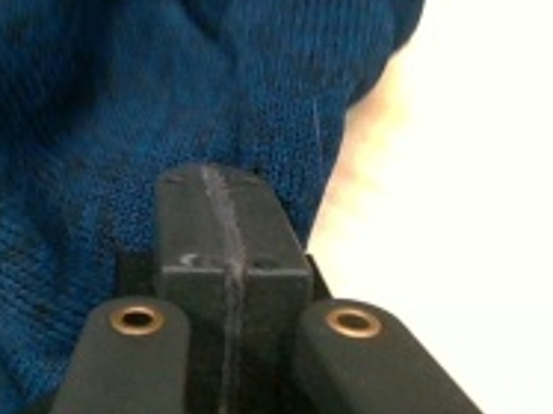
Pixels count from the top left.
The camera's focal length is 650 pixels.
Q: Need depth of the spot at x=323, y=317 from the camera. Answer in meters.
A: About 0.074 meters from the camera.
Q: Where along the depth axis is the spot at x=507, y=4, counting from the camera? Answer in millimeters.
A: About 181 millimeters.
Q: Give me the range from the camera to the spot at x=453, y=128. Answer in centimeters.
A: About 16.3 centimeters from the camera.
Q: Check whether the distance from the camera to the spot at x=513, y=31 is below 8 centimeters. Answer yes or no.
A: No
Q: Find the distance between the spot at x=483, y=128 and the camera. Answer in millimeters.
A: Maybe 164 millimeters.
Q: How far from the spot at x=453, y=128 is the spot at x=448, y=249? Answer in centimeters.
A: 3.1 centimeters
